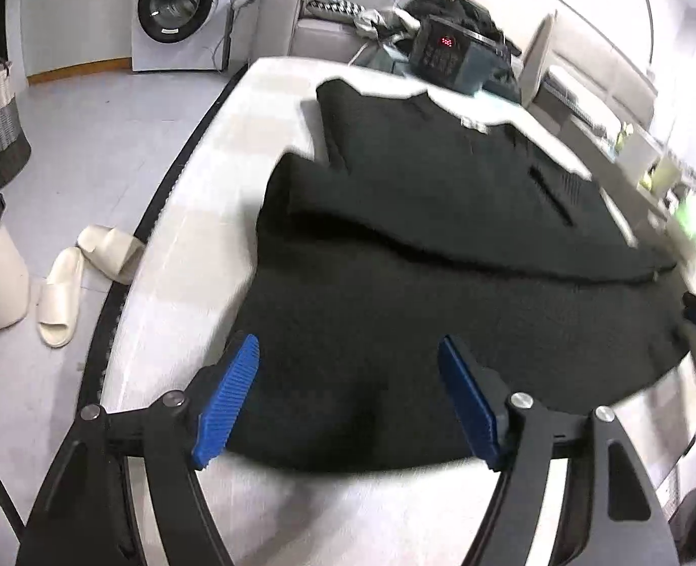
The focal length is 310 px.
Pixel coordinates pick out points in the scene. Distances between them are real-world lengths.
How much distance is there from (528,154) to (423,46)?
0.722 m

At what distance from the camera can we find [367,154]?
10.07 inches

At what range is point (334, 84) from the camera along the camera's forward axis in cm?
31.6

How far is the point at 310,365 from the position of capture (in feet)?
0.490

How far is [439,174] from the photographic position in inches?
10.54

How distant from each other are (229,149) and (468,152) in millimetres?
259

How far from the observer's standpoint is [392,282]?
0.187m

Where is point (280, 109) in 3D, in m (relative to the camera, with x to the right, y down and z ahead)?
(-0.077, -0.195, 0.306)

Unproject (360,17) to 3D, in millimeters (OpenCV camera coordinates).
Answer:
(66, -1289, 1113)

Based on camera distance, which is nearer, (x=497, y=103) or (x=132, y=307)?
(x=132, y=307)

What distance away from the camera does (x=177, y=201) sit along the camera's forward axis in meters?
0.199

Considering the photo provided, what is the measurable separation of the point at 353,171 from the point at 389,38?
140.2 centimetres

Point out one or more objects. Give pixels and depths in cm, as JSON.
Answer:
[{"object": "white bench", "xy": [194, 251], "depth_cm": 18.0}, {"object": "black sweater", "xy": [432, 301], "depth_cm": 18.5}]

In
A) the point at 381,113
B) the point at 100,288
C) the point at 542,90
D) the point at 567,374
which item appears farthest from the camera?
the point at 542,90

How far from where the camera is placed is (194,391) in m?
0.076

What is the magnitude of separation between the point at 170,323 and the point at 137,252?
27.01 inches

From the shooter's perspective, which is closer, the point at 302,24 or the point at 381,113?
the point at 381,113

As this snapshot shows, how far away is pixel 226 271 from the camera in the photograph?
0.583 feet
